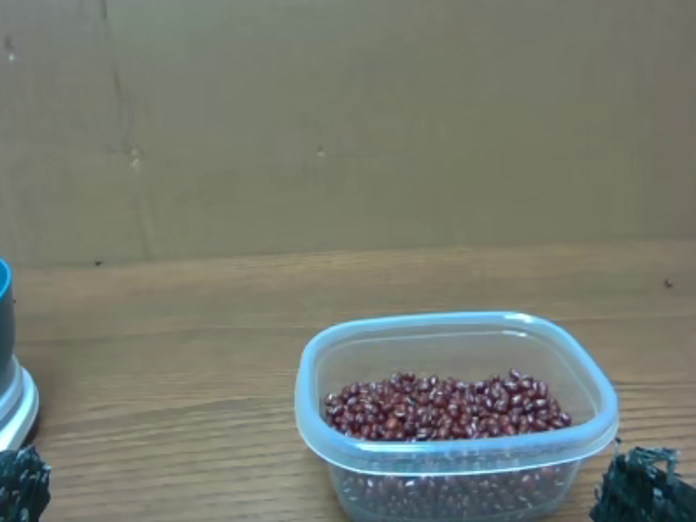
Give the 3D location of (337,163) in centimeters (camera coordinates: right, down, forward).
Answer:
(-1.1, -10.0, 59.3)

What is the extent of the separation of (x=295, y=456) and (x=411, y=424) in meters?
0.087

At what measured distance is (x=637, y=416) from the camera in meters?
0.376

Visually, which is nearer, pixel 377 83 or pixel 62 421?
pixel 62 421

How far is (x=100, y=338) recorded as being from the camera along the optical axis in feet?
1.574

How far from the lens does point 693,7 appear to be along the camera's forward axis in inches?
21.68

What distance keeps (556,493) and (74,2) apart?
552mm

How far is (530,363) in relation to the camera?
34.8 centimetres

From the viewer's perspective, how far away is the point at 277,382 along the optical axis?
417 mm

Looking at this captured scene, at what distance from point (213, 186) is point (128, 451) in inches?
12.31

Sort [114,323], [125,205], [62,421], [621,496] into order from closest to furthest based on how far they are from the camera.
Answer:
1. [621,496]
2. [62,421]
3. [114,323]
4. [125,205]

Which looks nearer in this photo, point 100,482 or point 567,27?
point 100,482

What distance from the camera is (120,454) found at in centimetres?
35.3

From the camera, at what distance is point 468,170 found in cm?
60.5

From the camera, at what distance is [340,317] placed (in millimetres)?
501

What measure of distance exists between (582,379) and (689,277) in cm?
32.4

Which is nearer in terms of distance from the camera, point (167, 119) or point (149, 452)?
point (149, 452)

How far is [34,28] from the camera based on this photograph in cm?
52.3

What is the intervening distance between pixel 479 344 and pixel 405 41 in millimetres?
326

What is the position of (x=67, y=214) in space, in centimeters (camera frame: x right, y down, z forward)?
(-30.1, -5.0, 59.9)

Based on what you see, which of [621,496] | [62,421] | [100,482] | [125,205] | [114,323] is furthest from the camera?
[125,205]

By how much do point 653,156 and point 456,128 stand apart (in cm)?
21.3

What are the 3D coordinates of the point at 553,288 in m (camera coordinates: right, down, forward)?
(0.193, 0.026, 0.544)
